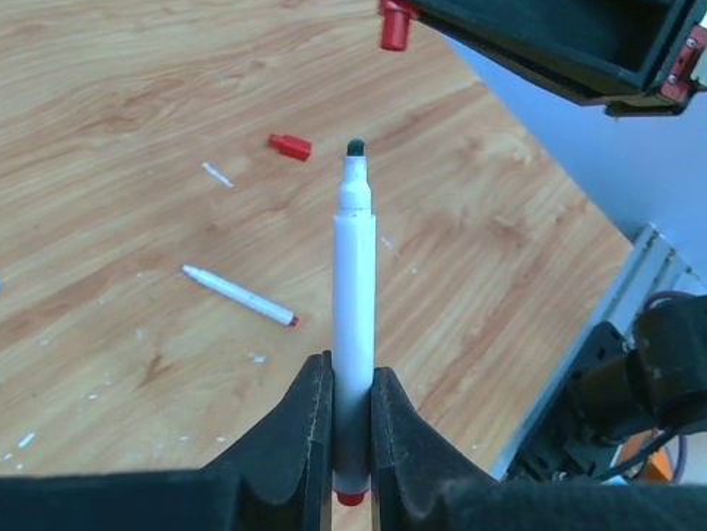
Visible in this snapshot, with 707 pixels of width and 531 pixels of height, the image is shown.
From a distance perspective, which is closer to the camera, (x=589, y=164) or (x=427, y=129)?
(x=427, y=129)

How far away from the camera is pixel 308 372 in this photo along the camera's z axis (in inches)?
5.25

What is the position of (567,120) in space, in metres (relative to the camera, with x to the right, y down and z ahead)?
(0.255, -0.172, 0.689)

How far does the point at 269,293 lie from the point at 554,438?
250 millimetres

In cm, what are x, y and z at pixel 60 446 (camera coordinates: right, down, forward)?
(-15.2, 9.4, 28.9)

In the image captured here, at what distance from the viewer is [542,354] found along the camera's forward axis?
19.44 inches

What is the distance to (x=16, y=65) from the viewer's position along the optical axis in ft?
1.287

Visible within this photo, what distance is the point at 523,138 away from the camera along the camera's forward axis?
656 millimetres

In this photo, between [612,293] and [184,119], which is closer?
[184,119]

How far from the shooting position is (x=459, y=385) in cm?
43.2

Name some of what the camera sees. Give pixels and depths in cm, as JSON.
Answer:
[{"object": "red cap", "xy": [392, 24], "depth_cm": 17.9}]

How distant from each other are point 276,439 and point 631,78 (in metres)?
0.140

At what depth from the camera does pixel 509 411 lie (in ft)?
1.454

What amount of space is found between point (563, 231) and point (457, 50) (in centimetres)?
26.7

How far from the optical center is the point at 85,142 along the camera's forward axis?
38.7 cm

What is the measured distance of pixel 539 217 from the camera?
594 mm

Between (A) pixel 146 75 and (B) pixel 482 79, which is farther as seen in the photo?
(B) pixel 482 79

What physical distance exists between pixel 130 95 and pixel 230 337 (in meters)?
0.198
